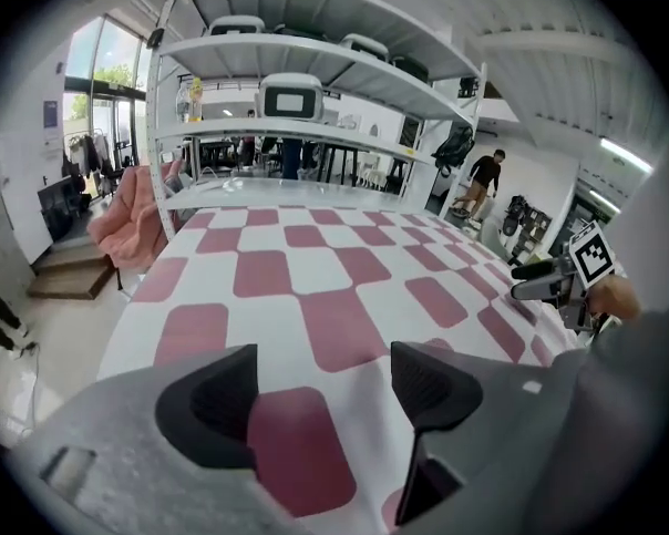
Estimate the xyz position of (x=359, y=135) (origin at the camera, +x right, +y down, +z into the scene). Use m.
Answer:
(0.133, -0.678, 0.723)

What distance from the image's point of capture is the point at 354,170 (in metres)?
2.101

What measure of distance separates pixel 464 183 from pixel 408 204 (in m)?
4.309

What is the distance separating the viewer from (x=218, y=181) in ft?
3.238

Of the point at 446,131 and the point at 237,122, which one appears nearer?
the point at 237,122

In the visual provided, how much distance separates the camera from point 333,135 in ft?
2.274

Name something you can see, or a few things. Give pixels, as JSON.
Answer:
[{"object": "metal shelf rack", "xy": [308, 67]}, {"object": "cloth", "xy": [308, 283]}]

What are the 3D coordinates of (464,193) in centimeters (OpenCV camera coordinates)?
(368.9, -207.4, 382.9)

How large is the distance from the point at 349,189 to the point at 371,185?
2997mm

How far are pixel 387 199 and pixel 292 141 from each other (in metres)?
1.319

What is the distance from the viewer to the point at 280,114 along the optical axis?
1.938 ft

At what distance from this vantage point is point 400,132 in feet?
9.605

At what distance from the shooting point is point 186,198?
664mm

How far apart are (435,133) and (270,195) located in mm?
1645

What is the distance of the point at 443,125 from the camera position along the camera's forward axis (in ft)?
3.687

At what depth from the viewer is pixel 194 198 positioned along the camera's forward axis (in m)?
0.676

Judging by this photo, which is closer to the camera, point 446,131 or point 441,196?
point 446,131

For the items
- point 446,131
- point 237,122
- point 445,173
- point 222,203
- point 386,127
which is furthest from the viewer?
point 386,127
